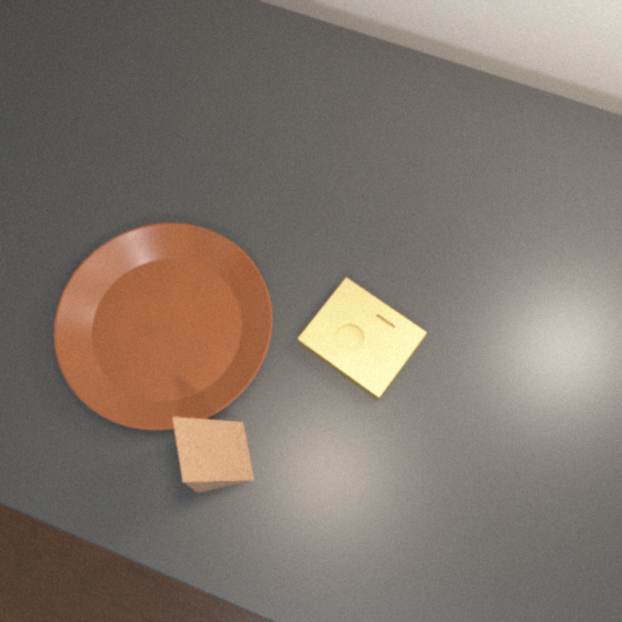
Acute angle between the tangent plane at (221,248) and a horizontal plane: 32°
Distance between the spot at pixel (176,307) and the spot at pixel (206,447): 7.8 inches
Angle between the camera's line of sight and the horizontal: 70°
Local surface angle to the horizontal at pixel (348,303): 0°
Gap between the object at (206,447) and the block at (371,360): 4.5 inches
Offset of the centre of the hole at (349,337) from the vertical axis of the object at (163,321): 8.8 inches
